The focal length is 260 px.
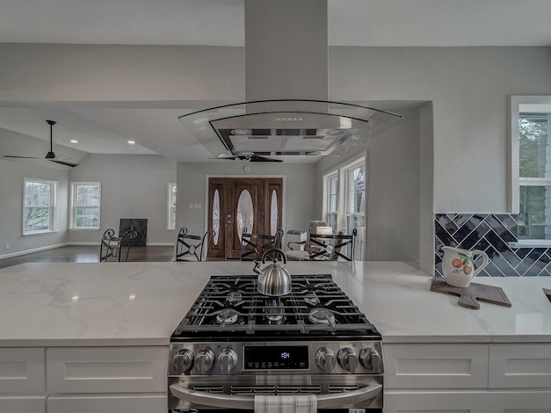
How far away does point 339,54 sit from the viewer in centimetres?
173

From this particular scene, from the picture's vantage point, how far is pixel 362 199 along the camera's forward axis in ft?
10.6

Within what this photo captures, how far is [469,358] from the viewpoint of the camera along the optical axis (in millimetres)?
955

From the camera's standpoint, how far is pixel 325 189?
5.40 metres

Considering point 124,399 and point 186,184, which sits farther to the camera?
point 186,184

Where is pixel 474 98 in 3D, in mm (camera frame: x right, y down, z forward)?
(1285, -696, 1685)

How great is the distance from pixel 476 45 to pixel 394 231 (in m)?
1.40

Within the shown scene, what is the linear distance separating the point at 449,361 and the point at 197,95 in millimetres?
1906

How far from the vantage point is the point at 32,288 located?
1.37 meters

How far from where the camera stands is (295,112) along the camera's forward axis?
39.8 inches

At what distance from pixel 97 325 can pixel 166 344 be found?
297 mm

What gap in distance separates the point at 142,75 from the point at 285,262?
1.52m

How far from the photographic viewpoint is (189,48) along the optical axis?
67.9 inches

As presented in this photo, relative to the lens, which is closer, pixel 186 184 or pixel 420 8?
pixel 420 8

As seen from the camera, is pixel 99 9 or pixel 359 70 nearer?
pixel 99 9

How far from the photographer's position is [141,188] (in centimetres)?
773

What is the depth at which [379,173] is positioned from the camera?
255cm

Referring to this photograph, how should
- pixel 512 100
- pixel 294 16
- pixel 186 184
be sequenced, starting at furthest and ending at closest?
pixel 186 184 → pixel 512 100 → pixel 294 16

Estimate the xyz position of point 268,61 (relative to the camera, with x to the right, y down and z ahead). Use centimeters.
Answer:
(-3, -60, 108)

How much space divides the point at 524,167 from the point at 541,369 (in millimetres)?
1405

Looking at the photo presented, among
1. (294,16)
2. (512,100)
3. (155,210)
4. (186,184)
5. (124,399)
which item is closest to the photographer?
(124,399)

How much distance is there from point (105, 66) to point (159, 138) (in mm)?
2635

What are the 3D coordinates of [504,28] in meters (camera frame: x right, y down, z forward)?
(1.35, -1.05, 1.53)
